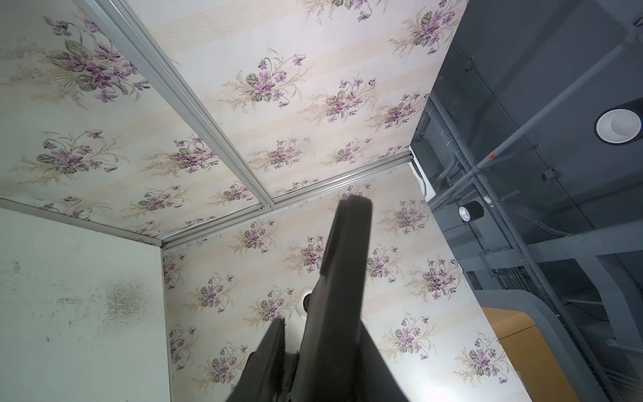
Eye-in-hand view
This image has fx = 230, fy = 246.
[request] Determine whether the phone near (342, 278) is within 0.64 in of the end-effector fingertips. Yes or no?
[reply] No.
